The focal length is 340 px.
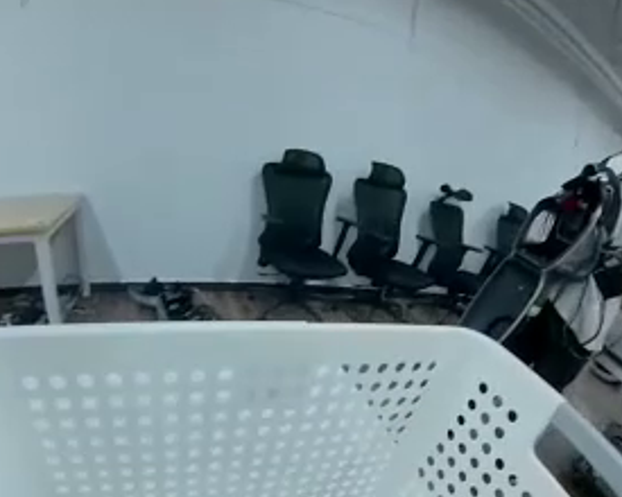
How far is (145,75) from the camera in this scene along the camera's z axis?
78.89 inches

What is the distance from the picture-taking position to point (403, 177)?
273.7 centimetres

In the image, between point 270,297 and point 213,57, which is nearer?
point 213,57

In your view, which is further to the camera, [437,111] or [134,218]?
[437,111]

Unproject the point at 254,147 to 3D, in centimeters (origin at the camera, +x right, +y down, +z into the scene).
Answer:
(-35.6, -68.7, 238.2)

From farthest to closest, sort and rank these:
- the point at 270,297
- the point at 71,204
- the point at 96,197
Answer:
1. the point at 270,297
2. the point at 96,197
3. the point at 71,204

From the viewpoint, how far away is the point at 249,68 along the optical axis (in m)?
2.25

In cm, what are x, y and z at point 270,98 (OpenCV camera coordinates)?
(-23.2, -100.4, 234.2)

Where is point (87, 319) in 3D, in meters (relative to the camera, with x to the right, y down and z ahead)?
(-1.372, 0.370, 1.792)

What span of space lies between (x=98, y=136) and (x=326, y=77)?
1537 mm

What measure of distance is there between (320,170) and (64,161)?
65.56 inches

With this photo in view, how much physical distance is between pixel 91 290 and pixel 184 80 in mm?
1549

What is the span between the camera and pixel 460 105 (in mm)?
2895

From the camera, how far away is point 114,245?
2.14m

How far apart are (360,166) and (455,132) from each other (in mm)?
919

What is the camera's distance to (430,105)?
9.188ft

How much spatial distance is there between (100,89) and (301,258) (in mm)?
1662

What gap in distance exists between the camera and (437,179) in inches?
118.26

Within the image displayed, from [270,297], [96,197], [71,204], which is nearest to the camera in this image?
[71,204]

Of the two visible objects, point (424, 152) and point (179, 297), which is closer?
point (179, 297)

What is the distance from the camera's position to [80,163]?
76.63 inches

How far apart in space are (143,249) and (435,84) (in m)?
2.51

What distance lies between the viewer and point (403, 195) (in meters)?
2.75
